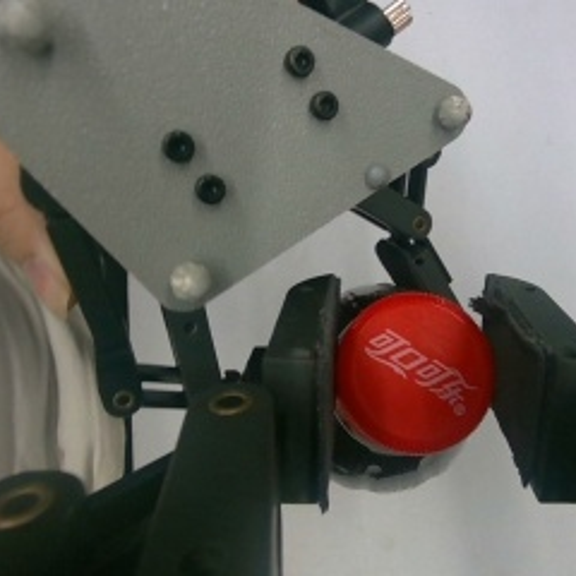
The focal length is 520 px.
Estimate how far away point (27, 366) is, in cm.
30.0
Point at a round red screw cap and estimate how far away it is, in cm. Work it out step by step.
Position in the image: (414, 370)
Opposite edges: (415, 291), (415, 457)
Apparent size = 457 - 291 = 166 px
Physical size: about 2.8 cm
Distance from the camera = focal length * physical size / apparent size = 520 * 2.8 / 166 = 8.8 cm
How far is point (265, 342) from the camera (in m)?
0.299
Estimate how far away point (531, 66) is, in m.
0.342
